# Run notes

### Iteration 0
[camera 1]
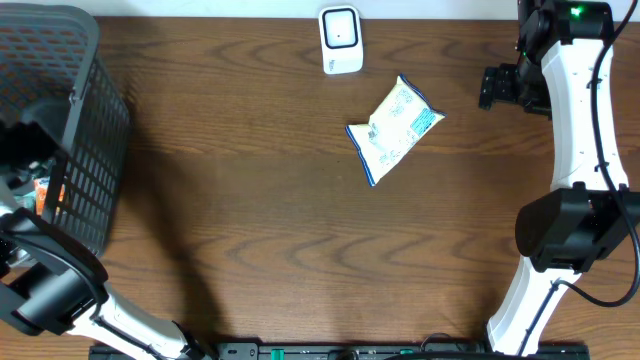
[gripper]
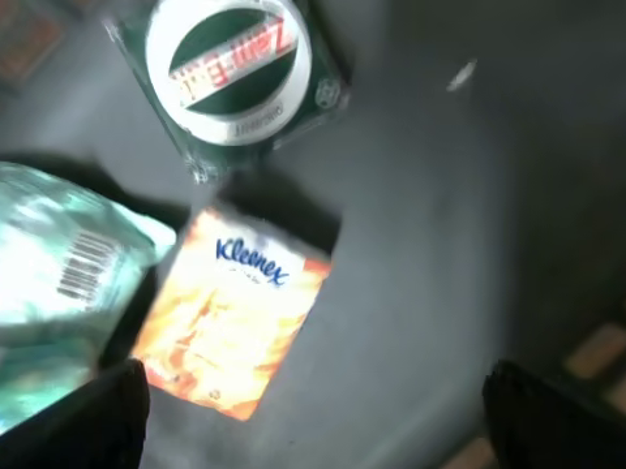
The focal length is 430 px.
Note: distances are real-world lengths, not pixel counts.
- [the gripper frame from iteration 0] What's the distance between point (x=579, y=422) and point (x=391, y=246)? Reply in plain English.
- Taking depth into account, point (x=579, y=422) and point (x=391, y=246) are 124 mm apart.
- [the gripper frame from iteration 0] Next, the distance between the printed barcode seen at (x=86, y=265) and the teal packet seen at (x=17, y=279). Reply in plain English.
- distance from the printed barcode seen at (x=86, y=265) to the teal packet seen at (x=17, y=279) is roughly 23 mm

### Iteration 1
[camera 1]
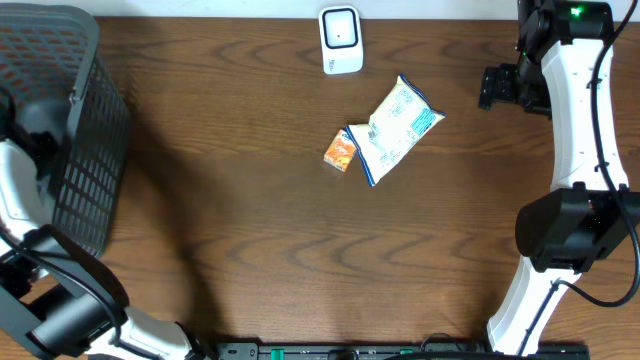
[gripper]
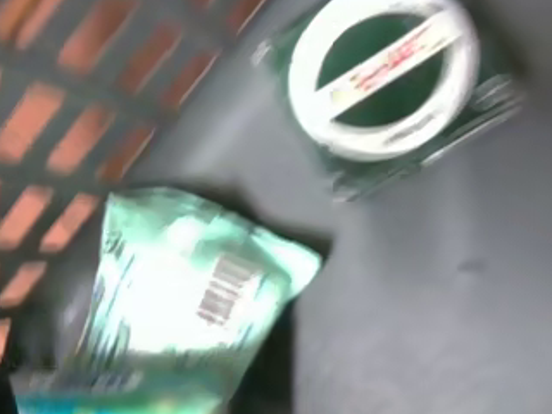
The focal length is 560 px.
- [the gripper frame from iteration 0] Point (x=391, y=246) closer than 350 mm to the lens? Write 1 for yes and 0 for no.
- 1
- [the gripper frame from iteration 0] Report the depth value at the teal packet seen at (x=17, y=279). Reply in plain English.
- Seen from the camera, the teal packet seen at (x=17, y=279) lies at a depth of 147 mm.
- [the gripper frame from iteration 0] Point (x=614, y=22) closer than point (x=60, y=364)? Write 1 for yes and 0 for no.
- 0
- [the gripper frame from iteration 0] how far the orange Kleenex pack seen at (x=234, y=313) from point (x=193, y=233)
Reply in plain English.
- The estimated distance from point (x=193, y=233) to the orange Kleenex pack seen at (x=234, y=313) is 33 mm.
